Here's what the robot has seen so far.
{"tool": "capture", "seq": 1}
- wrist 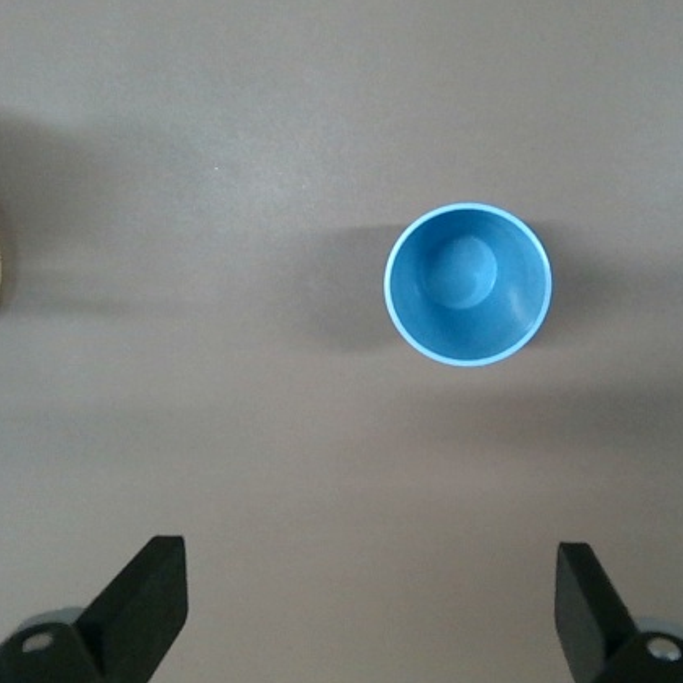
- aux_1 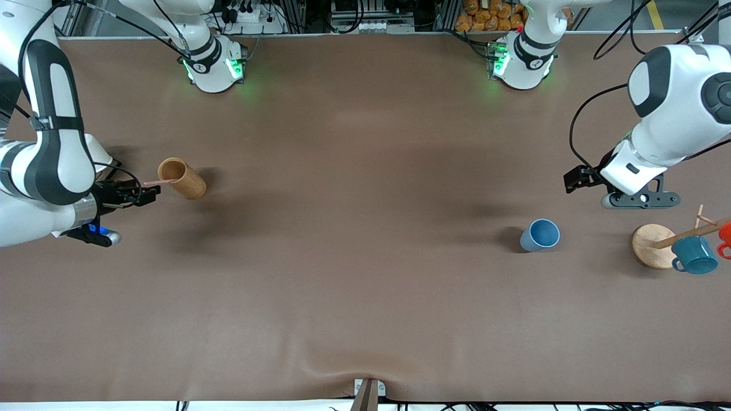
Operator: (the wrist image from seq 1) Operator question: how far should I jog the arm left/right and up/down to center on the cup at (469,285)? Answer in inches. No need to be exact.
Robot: Right 2 inches, up 3 inches.
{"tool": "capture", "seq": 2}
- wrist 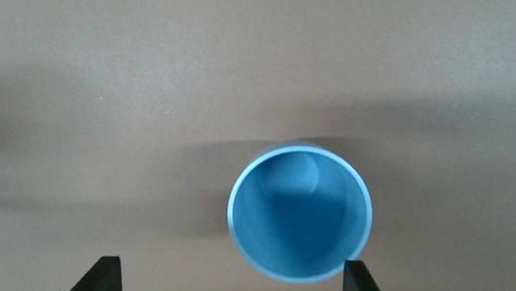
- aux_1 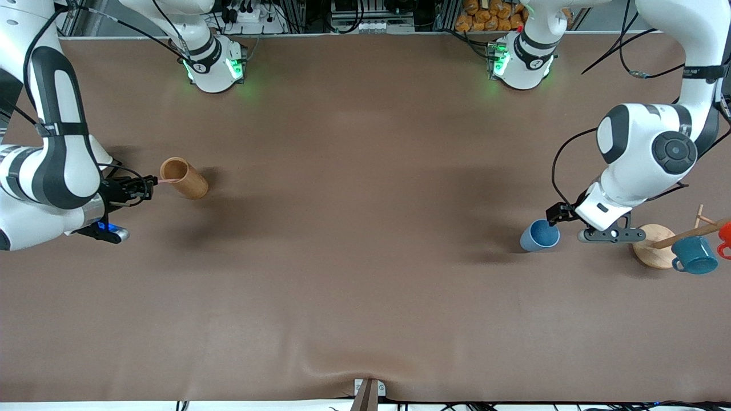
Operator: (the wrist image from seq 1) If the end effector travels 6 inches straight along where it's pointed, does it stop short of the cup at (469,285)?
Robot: Yes.
